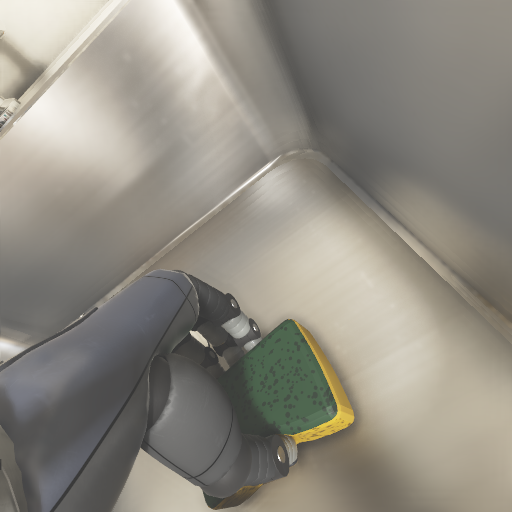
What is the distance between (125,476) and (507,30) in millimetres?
139

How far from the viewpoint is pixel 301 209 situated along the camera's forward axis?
0.838 feet

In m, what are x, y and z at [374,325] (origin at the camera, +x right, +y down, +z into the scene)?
(0.073, 0.043, 0.178)

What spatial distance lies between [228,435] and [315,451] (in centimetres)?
9.2

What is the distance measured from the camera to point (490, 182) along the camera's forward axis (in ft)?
0.322

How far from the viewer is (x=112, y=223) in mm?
298

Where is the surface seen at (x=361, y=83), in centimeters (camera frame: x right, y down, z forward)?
(5.0, -8.1, 13.6)

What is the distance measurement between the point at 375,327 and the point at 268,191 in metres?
0.169

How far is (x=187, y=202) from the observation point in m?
0.308

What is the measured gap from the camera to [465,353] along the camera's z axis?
14.8 cm

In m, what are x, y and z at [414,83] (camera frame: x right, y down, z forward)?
(0.057, -0.062, 0.103)

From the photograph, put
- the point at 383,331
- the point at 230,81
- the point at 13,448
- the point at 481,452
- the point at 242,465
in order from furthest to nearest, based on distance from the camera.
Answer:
the point at 230,81
the point at 383,331
the point at 481,452
the point at 242,465
the point at 13,448

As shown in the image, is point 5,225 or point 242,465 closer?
point 242,465

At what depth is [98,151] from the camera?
9.89 inches

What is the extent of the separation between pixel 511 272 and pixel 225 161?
0.793ft

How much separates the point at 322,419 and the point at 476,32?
15.2 cm

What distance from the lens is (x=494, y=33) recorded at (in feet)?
0.223

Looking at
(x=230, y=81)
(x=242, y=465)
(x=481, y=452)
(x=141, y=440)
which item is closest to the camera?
(x=141, y=440)

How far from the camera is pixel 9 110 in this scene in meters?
0.244

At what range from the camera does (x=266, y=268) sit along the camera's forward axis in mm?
245

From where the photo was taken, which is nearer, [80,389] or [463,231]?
[80,389]

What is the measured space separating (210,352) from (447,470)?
13.9 cm

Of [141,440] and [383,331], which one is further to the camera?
[383,331]
